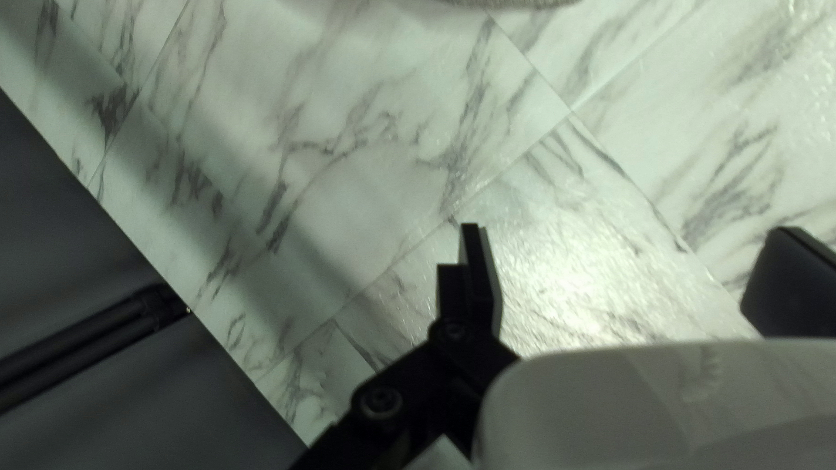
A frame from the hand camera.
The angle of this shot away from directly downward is 28 degrees.
